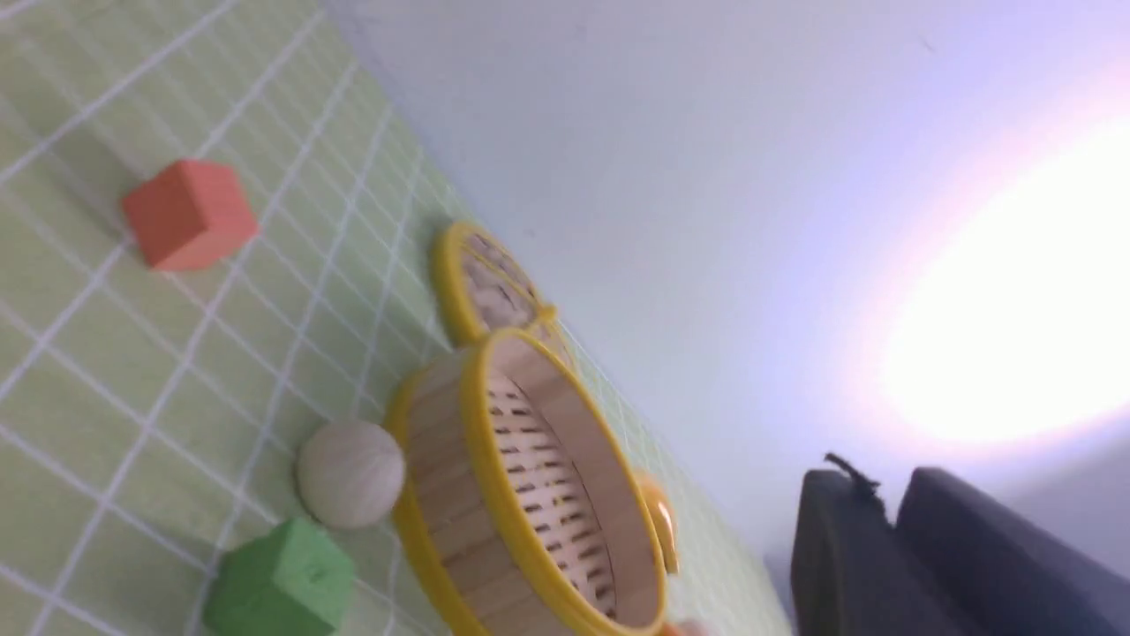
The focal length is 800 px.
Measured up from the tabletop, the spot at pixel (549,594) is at 55 mm.
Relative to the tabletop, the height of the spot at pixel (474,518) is 40 mm.
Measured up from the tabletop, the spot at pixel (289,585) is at 31 mm.
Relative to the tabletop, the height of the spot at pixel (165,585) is 0 mm.
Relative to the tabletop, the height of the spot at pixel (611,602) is 29 mm.
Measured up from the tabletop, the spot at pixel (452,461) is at 39 mm.
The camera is 229 mm above the tabletop.
